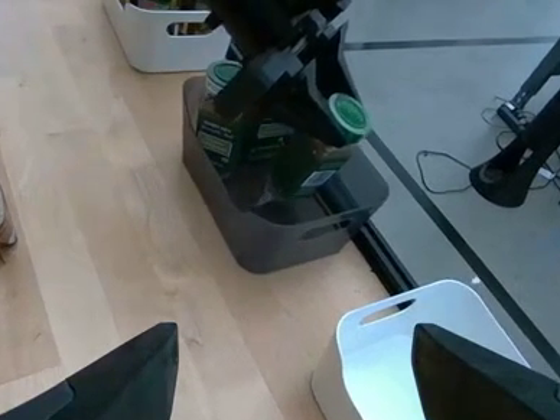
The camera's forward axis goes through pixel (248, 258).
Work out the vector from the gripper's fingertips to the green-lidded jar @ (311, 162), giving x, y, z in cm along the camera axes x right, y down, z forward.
(4.3, -10.4, 30.6)
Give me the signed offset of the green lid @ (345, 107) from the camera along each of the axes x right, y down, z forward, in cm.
(8.0, -12.7, 39.1)
